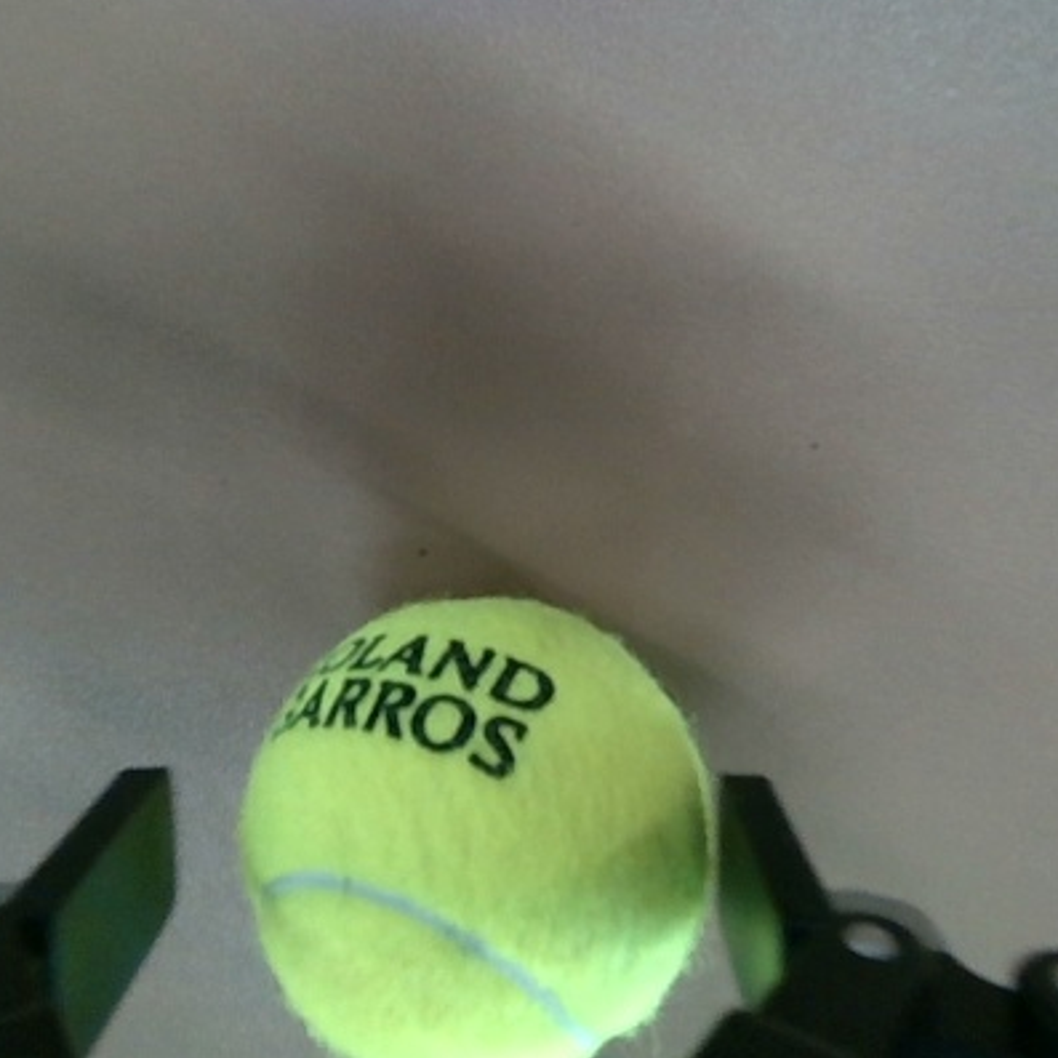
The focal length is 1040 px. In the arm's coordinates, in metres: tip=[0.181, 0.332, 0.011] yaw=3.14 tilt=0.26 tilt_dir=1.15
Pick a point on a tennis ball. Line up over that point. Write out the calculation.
Tennis ball: pixel (478, 827)
Spot straight below the gripper: (455, 808)
Offset right in the image ≈ 0.009 m
Offset up in the image ≈ 0.028 m
Image right, in the arm's axes = (cos(yaw), sin(yaw)) = (cos(3.14), sin(3.14)) = (-1.000, 0.002)
Image up, in the arm's axes = (-sin(yaw), cos(yaw)) = (-0.002, -1.000)
Move = offset right · image right + offset up · image up = 0.009 · (-1.000, 0.002) + 0.028 · (-0.002, -1.000) = (-0.009, -0.028) m
Target = tip + move = (0.181, 0.332) + (-0.009, -0.028) = (0.172, 0.304) m
Length of the move = √((-0.009)² + (-0.028)²) = 0.029 m
Lined up to begin with (within 0.02 m)? 0.029 ≥ 0.02, so no
